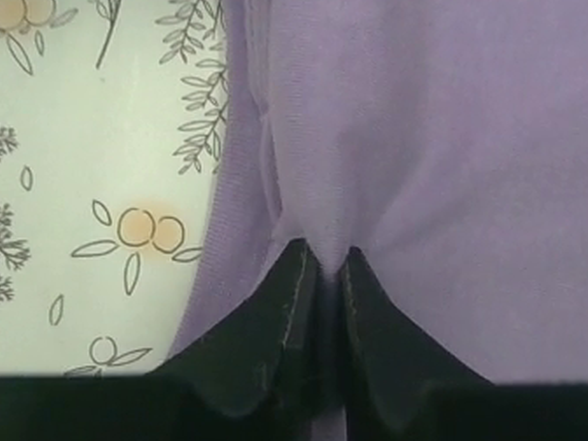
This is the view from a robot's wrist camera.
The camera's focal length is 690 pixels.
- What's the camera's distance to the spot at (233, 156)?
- 17.2 cm
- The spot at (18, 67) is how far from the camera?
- 16.6 cm
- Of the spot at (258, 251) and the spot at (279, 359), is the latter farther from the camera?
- no
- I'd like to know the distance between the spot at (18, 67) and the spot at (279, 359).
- 11.4 cm
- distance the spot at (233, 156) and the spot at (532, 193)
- 7.7 cm
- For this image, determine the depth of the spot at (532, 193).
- 17.4 cm
